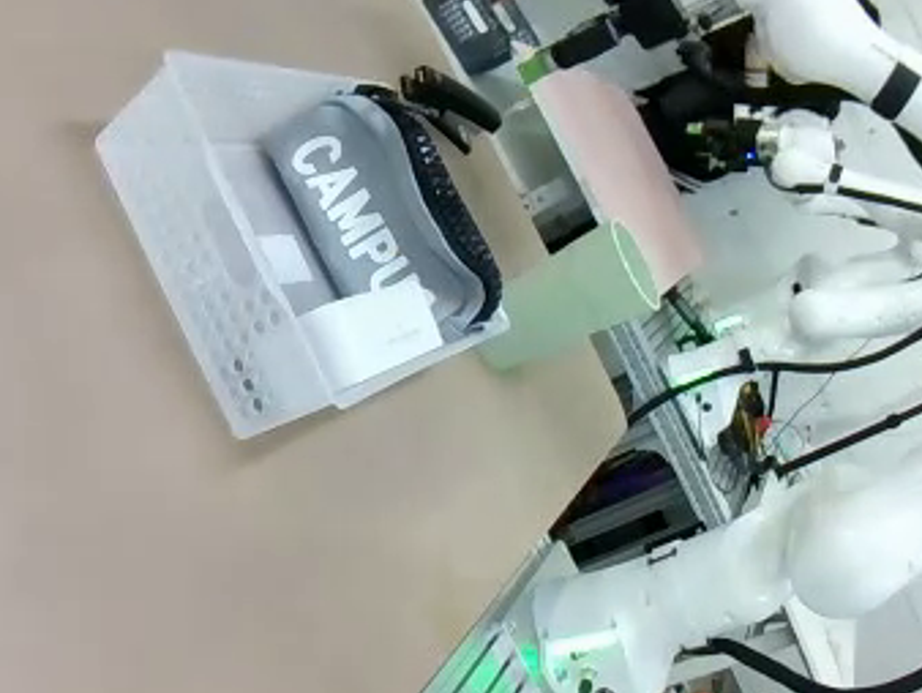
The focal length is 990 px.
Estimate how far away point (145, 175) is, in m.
0.517
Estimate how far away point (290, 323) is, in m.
0.495
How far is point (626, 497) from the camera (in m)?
2.301
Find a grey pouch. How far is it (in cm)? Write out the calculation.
Position in the image: (385, 214)
Edges: (328, 99), (445, 339)
Span in the image = sqrt((445 - 328)**2 + (339 - 99)**2) = 267 px
True span ~ 18.8 cm
Distance from the camera = focal length * true span / span in the image = 990 * 18.8 / 267 = 69.7 cm
